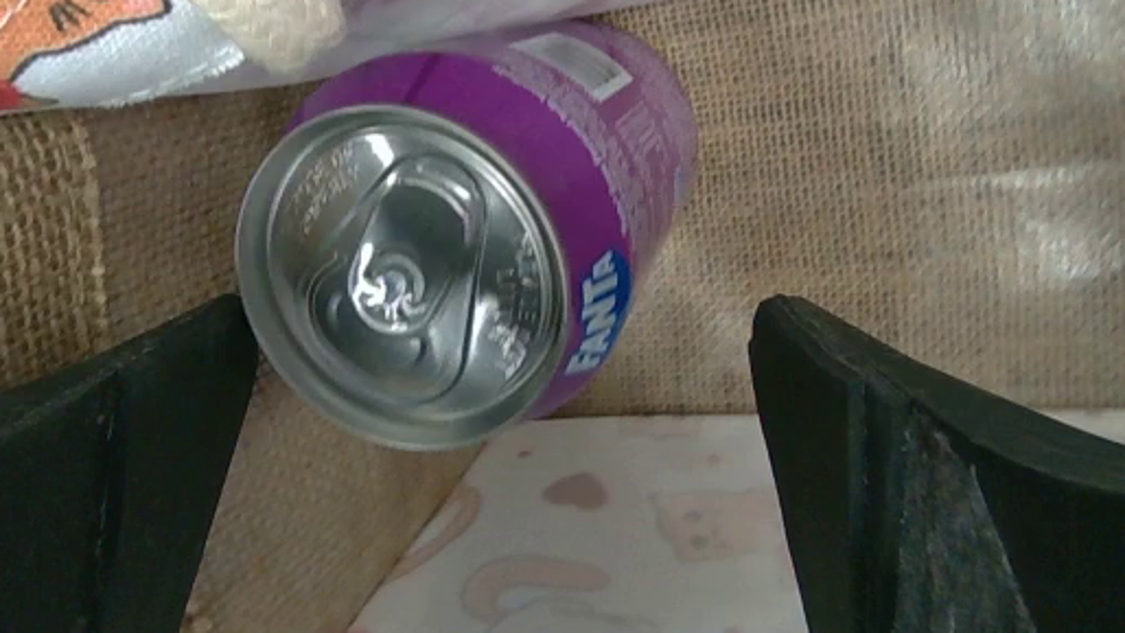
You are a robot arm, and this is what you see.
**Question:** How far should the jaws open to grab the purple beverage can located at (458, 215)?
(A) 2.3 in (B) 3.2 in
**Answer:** (A)

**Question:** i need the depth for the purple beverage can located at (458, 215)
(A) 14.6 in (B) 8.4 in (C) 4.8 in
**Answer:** (C)

